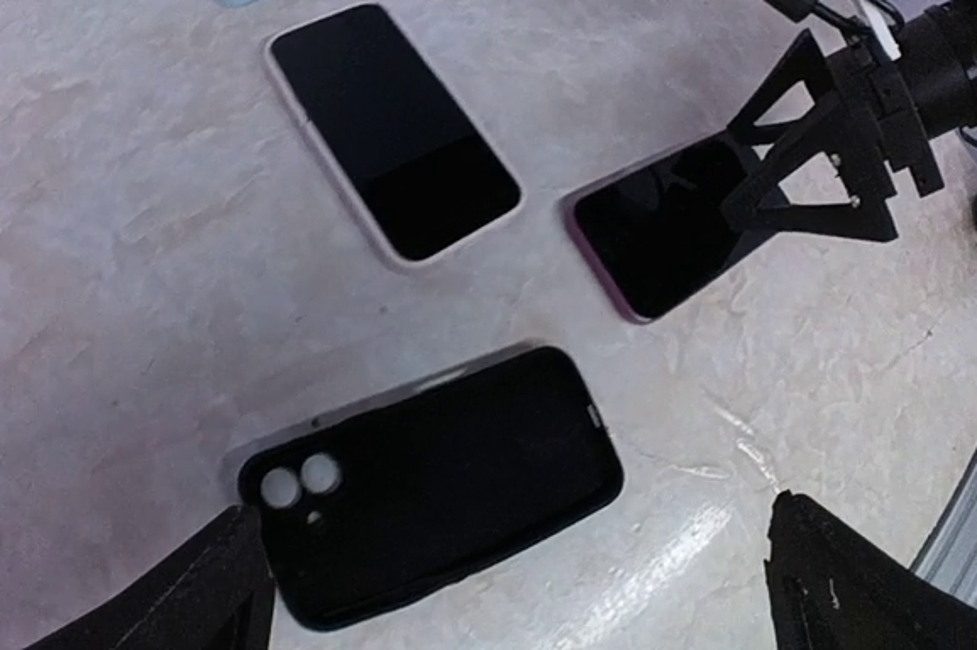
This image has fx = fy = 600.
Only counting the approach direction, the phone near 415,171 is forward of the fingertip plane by 7.8 in.
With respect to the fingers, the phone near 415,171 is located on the left.
